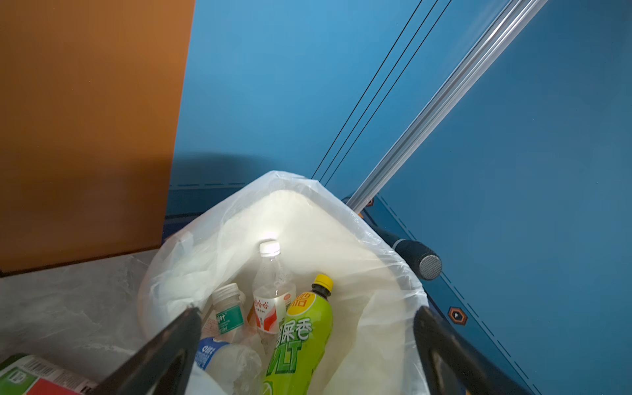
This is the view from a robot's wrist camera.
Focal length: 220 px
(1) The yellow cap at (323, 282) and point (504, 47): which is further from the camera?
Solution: point (504, 47)
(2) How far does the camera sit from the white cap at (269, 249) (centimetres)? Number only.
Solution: 34.5
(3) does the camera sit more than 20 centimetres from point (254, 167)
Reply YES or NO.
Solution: YES.
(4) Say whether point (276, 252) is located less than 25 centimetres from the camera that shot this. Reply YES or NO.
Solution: NO.
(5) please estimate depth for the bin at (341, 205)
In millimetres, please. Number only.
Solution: 309
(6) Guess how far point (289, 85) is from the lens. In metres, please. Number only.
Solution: 0.351
